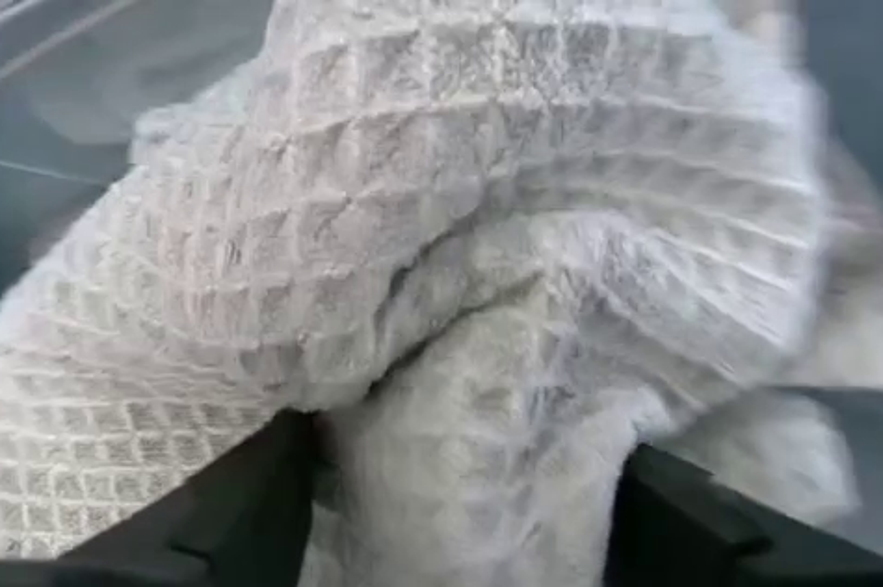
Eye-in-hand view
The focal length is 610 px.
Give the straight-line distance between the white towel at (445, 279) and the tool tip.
about 0.044 meters

